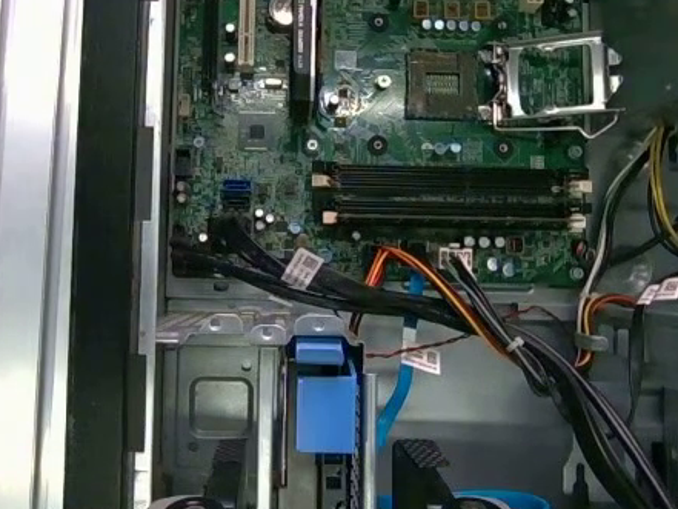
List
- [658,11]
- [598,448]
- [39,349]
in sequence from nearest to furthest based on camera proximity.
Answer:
1. [598,448]
2. [658,11]
3. [39,349]

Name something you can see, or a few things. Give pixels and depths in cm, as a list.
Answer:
- grey metal drive cage [211,394]: 36.3 cm

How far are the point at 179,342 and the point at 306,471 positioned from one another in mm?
65

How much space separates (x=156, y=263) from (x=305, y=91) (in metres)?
0.13

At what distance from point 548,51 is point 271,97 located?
0.550ft

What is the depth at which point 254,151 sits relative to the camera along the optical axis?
35.8 centimetres

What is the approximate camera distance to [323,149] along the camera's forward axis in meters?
0.36

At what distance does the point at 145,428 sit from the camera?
201 mm

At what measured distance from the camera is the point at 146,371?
0.20 metres

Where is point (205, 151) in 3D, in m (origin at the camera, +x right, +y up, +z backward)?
(-0.079, 0.061, -0.355)

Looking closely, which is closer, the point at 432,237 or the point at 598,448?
the point at 598,448

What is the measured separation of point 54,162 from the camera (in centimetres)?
36.6

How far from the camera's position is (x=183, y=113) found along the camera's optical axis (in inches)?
13.80

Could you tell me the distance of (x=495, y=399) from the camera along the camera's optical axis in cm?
38.7

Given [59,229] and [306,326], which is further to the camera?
[59,229]

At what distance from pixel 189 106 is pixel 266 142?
5.0cm

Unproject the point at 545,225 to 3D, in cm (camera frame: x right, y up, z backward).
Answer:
(11.9, 1.7, -36.7)

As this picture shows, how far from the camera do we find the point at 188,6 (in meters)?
0.36
